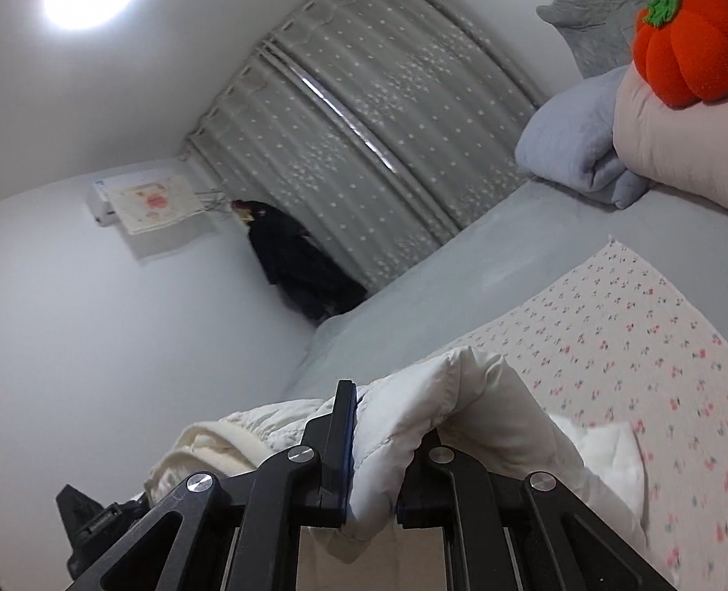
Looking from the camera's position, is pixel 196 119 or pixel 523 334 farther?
pixel 196 119

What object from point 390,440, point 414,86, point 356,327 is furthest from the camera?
point 414,86

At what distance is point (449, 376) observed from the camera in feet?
0.287

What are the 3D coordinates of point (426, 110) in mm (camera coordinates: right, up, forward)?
(443, 1355, 2105)

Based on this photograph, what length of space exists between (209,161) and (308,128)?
1.060 meters

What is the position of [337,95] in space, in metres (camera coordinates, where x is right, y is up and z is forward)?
(-0.209, 1.542, 2.206)

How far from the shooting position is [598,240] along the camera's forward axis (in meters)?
0.542

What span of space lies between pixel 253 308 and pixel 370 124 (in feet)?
5.421

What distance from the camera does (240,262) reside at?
257.0 centimetres

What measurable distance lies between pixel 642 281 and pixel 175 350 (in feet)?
6.981

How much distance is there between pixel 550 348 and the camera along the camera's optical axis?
16.94 inches

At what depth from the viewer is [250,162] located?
2.593 metres

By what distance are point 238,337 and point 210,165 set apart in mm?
1703

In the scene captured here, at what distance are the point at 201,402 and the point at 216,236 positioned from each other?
1398 mm

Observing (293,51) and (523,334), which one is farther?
(293,51)

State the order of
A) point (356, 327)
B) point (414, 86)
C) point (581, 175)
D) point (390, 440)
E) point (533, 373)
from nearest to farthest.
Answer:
point (390, 440) → point (533, 373) → point (581, 175) → point (356, 327) → point (414, 86)

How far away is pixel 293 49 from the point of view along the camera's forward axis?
2111 mm

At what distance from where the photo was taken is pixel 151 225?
1877 millimetres

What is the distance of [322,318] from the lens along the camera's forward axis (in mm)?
2715

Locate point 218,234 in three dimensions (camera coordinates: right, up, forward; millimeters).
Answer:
(-1213, 511, 2534)

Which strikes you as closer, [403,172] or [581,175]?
[581,175]

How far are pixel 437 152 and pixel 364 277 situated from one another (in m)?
1.162

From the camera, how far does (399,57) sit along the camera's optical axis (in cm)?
198.3
